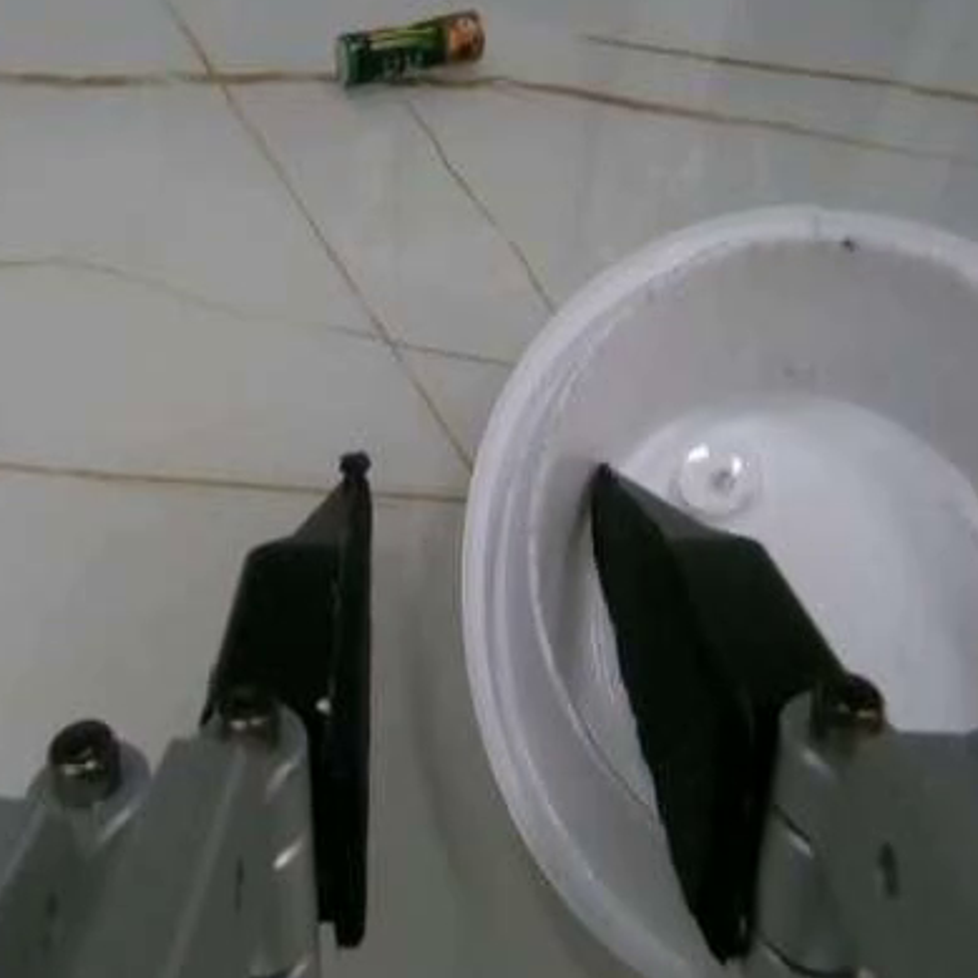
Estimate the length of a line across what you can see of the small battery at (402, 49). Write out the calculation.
Real size ~ 4.1 cm
Endpoints: (337, 63), (483, 34)
Apparent size = sqrt((483 - 337)**2 + (63 - 34)**2) = 149 px
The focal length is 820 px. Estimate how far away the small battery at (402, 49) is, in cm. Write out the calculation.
Distance = focal length * real size / apparent size = 820 * 4.1 / 149 = 22.6 cm
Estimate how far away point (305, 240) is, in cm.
17.7
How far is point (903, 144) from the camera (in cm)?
22.9
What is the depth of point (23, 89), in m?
0.198
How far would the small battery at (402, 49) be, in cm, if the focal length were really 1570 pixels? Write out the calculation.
Distance = focal length * real size / apparent size = 1570 * 4.1 / 149 = 43.2 cm
